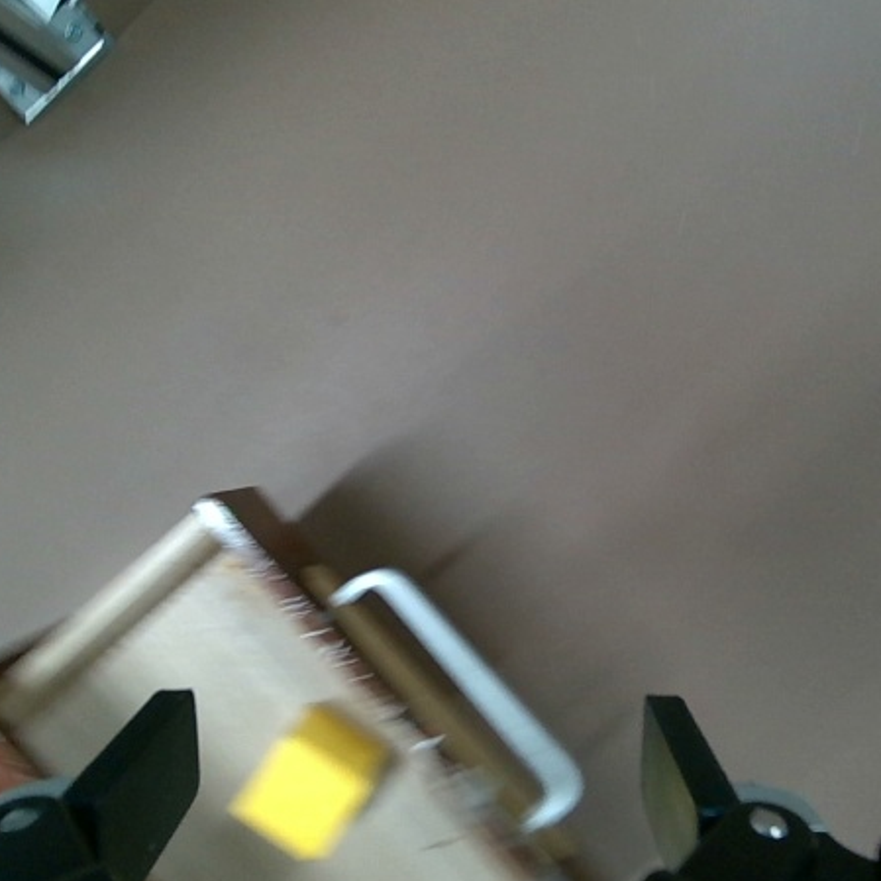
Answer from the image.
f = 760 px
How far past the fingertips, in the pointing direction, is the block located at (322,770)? Roughly 21.7 cm.
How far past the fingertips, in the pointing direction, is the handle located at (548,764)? Roughly 22.0 cm.
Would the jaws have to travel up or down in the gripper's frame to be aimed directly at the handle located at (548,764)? Down.
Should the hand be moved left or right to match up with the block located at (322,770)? Left.
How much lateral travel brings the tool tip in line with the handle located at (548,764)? Right by 5.0 cm.
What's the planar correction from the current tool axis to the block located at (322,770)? Left by 6.8 cm and down by 13.9 cm.
